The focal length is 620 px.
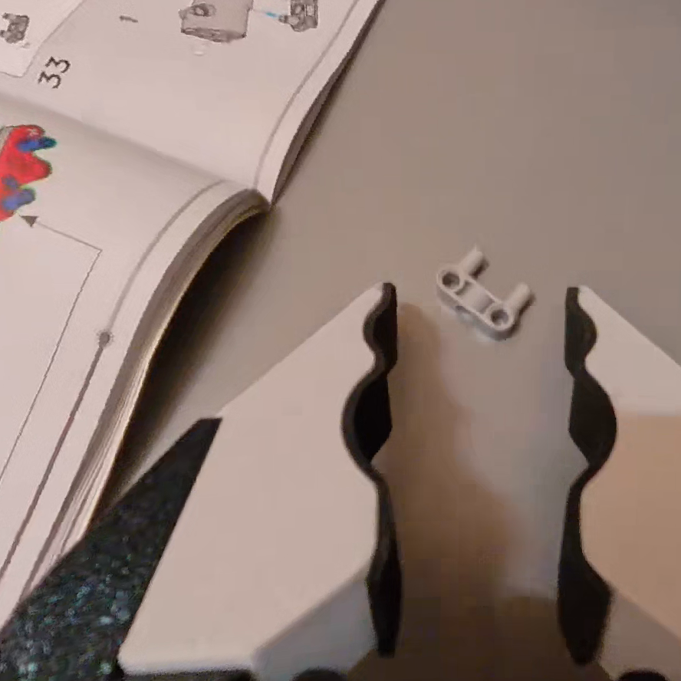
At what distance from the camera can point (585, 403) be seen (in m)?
0.100

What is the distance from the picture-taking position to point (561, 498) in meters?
0.142

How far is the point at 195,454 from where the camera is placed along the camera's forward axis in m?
0.095

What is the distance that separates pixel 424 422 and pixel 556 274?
0.180ft

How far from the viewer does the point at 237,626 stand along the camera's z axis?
69 mm

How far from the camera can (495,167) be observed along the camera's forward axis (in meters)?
0.176

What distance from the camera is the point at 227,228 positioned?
0.537 feet

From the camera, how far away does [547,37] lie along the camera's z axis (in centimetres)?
18.9

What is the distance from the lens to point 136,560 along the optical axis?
7.9 cm

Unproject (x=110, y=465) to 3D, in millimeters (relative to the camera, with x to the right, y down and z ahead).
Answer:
(-48, 28, 154)

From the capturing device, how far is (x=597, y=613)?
6.5 cm

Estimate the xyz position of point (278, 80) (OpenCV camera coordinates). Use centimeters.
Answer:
(-1.4, -7.4, 18.7)

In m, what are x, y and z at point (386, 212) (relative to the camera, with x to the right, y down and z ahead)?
(0.015, -0.036, 0.176)
